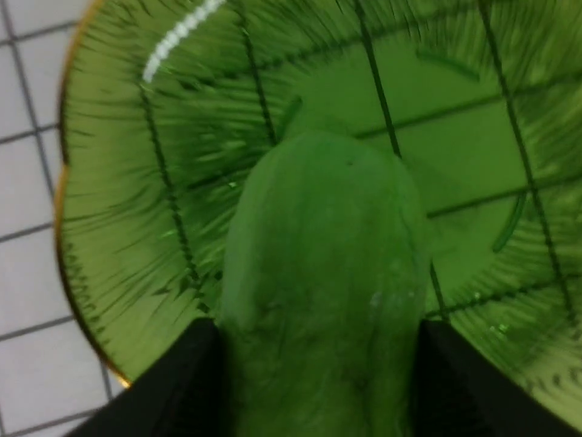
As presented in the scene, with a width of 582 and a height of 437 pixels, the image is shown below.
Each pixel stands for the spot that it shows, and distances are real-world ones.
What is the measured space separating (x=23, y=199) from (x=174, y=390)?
7.03 inches

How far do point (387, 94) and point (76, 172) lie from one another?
0.122 metres

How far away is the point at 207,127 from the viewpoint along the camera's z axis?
0.225m

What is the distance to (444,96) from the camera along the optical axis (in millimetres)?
220

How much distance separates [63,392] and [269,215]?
17.5 cm

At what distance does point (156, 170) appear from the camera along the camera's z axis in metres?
0.224

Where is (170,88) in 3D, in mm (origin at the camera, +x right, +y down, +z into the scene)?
(-48, -52, 222)

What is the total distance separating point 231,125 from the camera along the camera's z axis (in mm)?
225

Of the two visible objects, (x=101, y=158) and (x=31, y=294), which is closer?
(x=101, y=158)

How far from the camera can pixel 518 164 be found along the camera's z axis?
21.7 centimetres

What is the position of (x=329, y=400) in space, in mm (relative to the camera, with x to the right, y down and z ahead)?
(7, 32, 96)

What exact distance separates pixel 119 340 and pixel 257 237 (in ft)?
0.382

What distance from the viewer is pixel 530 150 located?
8.53 inches

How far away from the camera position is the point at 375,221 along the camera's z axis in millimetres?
101

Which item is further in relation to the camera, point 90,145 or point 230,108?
point 230,108

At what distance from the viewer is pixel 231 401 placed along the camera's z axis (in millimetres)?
101

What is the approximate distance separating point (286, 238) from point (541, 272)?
0.504ft

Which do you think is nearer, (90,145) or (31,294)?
(90,145)

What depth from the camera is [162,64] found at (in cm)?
21.8

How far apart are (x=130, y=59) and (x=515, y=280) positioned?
0.563ft

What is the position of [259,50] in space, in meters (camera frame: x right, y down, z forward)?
(-0.013, -0.068, 0.223)
